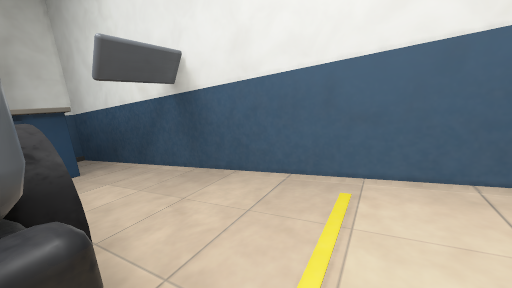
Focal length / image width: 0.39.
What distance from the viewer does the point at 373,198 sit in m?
1.305

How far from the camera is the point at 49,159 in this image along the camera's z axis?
624 mm

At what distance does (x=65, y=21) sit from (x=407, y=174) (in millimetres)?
5225

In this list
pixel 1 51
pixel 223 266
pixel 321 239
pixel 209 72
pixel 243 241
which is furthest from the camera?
pixel 1 51

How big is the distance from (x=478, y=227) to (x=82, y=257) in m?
1.401

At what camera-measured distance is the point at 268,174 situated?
6.578ft

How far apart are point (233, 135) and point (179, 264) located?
1.422 meters

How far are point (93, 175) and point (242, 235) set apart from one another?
2694 mm

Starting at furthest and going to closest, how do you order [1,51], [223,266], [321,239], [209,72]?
[1,51], [209,72], [321,239], [223,266]

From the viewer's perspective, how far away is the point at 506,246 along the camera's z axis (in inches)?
31.85

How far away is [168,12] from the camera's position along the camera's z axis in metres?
2.347

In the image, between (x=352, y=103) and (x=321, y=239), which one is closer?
(x=321, y=239)

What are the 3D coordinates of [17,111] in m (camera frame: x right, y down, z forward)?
(-2.600, -0.354, 2.321)

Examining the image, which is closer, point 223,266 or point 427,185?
point 223,266

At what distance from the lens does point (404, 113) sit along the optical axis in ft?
4.679

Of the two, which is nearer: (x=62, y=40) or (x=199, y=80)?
(x=199, y=80)

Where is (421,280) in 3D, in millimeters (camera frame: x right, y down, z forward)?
(549, 453, 706)

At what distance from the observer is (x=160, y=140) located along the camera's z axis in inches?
111.87

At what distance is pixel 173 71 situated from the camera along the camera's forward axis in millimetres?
2412

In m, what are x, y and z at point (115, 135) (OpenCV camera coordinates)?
(-2.254, -0.136, 3.415)

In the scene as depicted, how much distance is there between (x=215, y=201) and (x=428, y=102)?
1552mm

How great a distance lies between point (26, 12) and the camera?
3.588 m

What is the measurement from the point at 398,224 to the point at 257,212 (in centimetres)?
72.9
